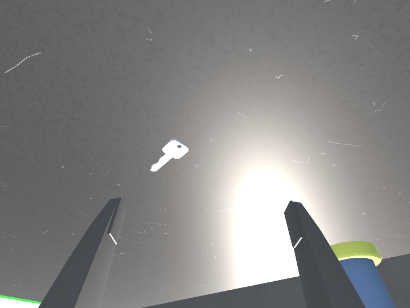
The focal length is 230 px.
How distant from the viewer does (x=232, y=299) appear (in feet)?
2.05

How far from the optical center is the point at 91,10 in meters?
0.13

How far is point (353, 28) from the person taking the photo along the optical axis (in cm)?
13.4

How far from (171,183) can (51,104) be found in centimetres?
12.6

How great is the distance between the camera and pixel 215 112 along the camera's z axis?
17.7 cm

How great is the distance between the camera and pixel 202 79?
0.16 metres

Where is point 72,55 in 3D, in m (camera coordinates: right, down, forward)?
(-0.084, -0.063, 0.146)

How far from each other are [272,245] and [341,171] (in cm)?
18.5

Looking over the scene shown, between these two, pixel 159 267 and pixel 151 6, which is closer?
pixel 151 6

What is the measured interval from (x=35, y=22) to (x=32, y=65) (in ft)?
0.10

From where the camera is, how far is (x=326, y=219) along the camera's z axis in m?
0.30

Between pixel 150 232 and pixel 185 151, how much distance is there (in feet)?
0.58

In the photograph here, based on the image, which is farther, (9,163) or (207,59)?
(9,163)

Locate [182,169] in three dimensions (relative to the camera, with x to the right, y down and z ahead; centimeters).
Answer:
(-2.2, 1.5, 22.6)

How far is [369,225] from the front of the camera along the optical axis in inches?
12.17

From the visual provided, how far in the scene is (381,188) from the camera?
0.25 meters
